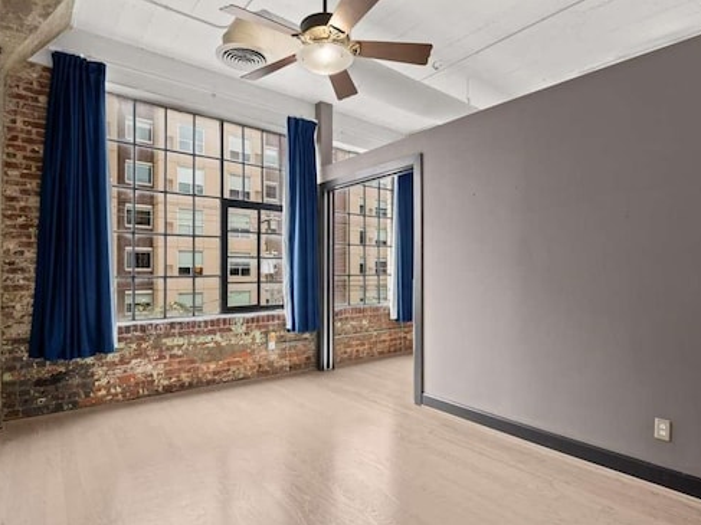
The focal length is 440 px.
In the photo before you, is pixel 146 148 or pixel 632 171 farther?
pixel 146 148

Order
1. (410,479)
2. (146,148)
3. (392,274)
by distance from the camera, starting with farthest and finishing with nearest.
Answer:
(392,274), (146,148), (410,479)

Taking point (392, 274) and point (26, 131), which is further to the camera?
point (392, 274)

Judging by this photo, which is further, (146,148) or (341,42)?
(146,148)

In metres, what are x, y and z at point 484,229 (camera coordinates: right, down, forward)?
(1.06, -0.26, 3.52)

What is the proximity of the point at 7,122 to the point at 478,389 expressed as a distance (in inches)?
170

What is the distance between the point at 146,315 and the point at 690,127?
451cm

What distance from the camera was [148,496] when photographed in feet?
7.80

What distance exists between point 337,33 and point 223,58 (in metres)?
1.22

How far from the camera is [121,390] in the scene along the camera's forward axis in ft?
13.3

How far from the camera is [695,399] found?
7.83ft

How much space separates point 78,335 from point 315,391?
216 cm

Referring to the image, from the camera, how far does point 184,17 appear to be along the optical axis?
3.69 m

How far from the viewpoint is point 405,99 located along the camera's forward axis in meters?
4.93

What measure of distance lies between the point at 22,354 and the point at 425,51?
3787 millimetres

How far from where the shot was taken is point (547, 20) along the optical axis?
3.70m

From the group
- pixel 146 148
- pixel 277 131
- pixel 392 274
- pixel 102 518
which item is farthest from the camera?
pixel 392 274

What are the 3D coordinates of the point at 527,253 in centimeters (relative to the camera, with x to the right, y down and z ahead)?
(129, -6, 321)

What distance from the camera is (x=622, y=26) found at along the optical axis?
12.3 feet

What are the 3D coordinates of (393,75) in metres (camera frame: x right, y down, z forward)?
(0.45, -1.92, 4.60)

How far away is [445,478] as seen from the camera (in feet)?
8.49

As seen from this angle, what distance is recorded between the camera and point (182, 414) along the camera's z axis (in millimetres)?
3737

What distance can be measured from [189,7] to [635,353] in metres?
4.04
